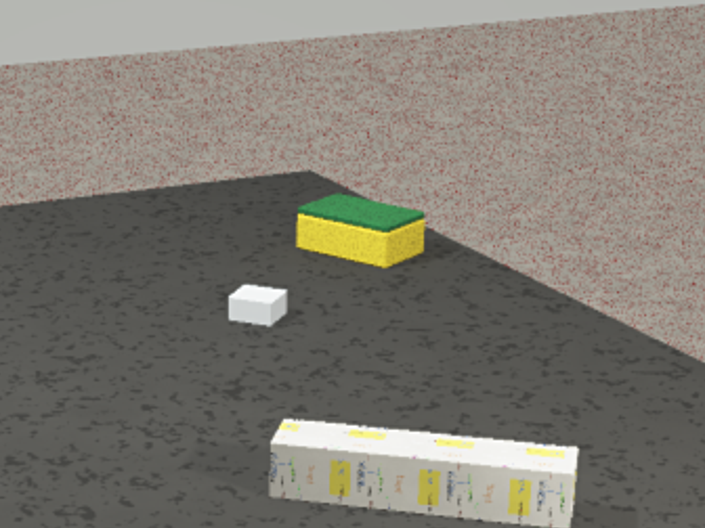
**Question:** does the box @ (424, 474) sit further than 0.5 meters away from the lens
**Answer:** Yes.

**Question:** how far is the box @ (424, 474) from the block @ (257, 304) in real life
**Answer:** 0.37 meters.

**Question:** Hey, which is nearer the camera, the sponge @ (361, 231) or the surface at (374, 501)?
**Answer:** The surface at (374, 501).

